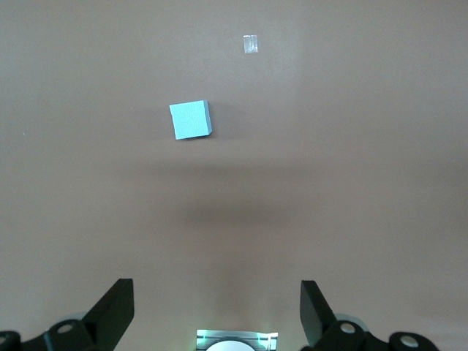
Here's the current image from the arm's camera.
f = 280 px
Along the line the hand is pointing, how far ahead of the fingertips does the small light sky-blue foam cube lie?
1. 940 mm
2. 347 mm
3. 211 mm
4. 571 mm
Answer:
2.
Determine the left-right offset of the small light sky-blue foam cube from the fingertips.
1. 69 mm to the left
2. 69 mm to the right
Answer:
1.
